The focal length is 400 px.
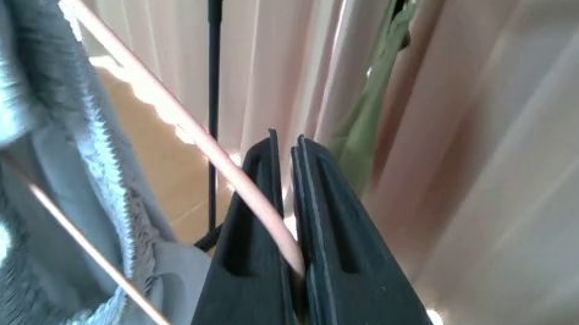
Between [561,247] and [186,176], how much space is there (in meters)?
1.013

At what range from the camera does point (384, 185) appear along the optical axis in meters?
0.875

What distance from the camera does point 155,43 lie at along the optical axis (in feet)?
3.715

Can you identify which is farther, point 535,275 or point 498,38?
point 535,275

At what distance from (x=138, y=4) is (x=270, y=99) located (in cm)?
45.4

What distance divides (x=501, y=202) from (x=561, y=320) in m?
0.292

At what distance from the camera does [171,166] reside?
133.8 cm

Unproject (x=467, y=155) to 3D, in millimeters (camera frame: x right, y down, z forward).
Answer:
(303, -11, 711)

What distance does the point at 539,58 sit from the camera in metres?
0.547

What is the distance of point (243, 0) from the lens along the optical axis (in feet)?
2.934

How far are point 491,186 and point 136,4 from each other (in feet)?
3.185

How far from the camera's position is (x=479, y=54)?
590 millimetres

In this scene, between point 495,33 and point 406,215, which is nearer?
point 495,33

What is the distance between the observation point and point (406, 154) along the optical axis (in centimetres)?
79.3

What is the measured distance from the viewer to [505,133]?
0.638m

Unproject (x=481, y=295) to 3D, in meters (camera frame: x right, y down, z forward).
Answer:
(0.413, 0.287, 0.891)

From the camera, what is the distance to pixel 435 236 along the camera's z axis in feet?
2.841

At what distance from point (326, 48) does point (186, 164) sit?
2.335 ft

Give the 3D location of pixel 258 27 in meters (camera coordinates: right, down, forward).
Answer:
(-0.070, -0.293, 0.868)

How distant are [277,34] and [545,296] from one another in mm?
735

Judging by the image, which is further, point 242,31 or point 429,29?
point 242,31
